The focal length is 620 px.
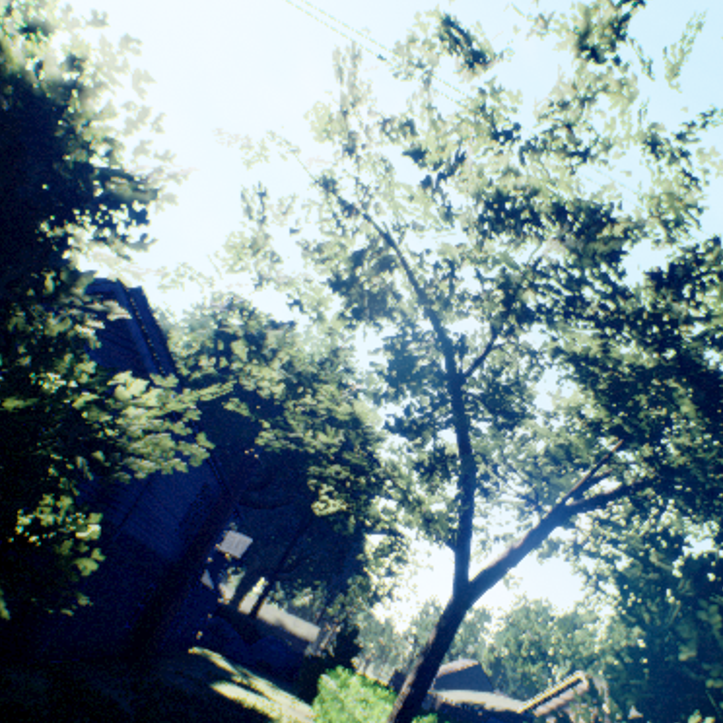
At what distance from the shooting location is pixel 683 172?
789 cm

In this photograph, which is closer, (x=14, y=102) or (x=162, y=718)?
(x=14, y=102)

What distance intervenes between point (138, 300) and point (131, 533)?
21.1 feet

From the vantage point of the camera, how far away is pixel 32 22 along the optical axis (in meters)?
4.44

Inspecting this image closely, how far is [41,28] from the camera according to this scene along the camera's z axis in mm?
4451

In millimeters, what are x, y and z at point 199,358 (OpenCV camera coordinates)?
(-14462, 125, 61310)

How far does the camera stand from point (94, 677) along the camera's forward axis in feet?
54.5

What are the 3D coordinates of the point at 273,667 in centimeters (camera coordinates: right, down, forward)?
(-663, 2407, 4836)

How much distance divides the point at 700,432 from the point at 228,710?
1937 centimetres

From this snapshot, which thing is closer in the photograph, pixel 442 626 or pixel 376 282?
pixel 442 626

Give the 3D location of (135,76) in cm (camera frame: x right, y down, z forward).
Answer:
(-140, -180, 449)

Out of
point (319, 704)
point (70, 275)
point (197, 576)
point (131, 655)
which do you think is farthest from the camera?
point (319, 704)

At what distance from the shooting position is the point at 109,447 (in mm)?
5489

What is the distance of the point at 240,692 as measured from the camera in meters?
27.8

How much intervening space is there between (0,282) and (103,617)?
55.0 ft

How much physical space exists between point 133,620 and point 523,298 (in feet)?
66.4

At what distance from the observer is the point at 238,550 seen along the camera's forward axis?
121 feet

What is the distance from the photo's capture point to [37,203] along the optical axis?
4.96 m

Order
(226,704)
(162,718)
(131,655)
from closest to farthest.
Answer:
(162,718) → (226,704) → (131,655)

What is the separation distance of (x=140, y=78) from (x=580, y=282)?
4995 millimetres

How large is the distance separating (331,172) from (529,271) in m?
4.75

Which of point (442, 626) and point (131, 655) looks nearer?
point (442, 626)

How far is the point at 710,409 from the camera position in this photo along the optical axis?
919cm
